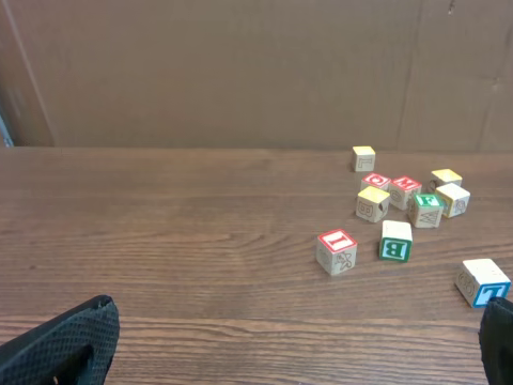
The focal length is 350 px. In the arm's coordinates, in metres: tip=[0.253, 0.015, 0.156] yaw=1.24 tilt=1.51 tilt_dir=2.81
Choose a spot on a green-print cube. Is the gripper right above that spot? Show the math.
Green-print cube: at (397, 233)
Going straight down, the gripper lands: below the picture
Error right in the picture ≈ 0.107 m
Error up in the picture ≈ 0.224 m
Picture right, in the arm's axes = (cos(yaw), sin(yaw)) = (cos(1.24), sin(1.24)) = (0.325, 0.946)
Picture up, in the arm's axes = (-sin(yaw), cos(yaw)) = (-0.946, 0.325)
Move = error right * picture right + error up * picture up = 0.107 * (0.325, 0.946) + 0.224 * (-0.946, 0.325) = (-0.177, 0.174) m
Goal = tip + move = (0.253, 0.015) + (-0.177, 0.174) = (0.076, 0.189) m
Distance to move = sqrt((-0.177)^2 + 0.174^2) = 0.248 m
Lined up (within 0.02 m)? 0.248 >= 0.02, so no
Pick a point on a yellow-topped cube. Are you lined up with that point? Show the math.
Yellow-topped cube: at (373, 197)
Going straight down, the gripper lands: below the picture
Error right in the picture ≈ 0.097 m
Error up in the picture ≈ 0.294 m
Picture right, in the arm's axes = (cos(yaw), sin(yaw)) = (cos(1.24), sin(1.24)) = (0.325, 0.946)
Picture up, in the arm's axes = (-sin(yaw), cos(yaw)) = (-0.946, 0.325)
Move = error right * picture right + error up * picture up = 0.097 * (0.325, 0.946) + 0.294 * (-0.946, 0.325) = (-0.247, 0.187) m
Goal = tip + move = (0.253, 0.015) + (-0.247, 0.187) = (0.006, 0.202) m
Distance to move = sqrt((-0.247)^2 + 0.187^2) = 0.310 m
Lined up (within 0.02 m)? 0.310 >= 0.02, so no
